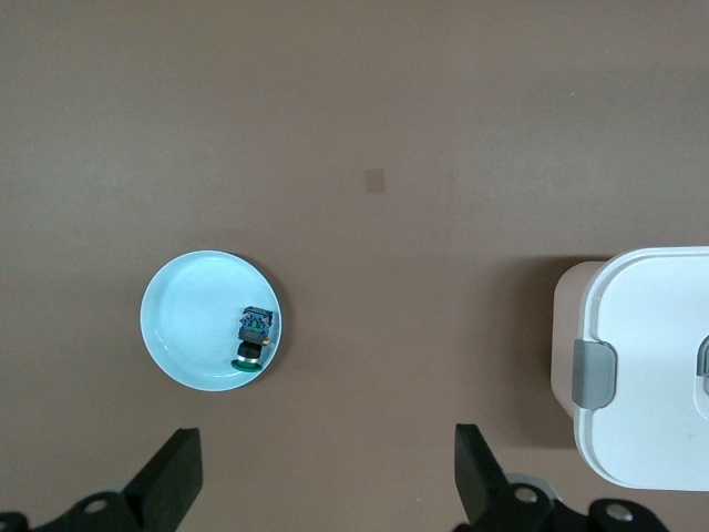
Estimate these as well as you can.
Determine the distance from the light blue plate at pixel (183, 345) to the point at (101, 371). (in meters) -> About 0.124m
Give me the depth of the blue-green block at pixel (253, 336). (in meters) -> About 0.538m
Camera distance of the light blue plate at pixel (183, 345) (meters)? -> About 0.573m
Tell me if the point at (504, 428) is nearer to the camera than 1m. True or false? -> True
